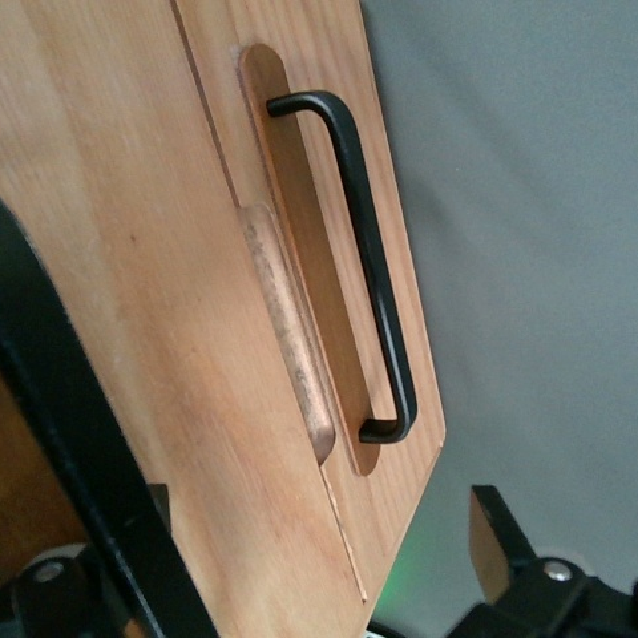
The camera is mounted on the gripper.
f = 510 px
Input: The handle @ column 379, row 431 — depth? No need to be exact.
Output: 26 cm
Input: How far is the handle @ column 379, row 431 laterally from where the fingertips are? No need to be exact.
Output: 3 cm to the right
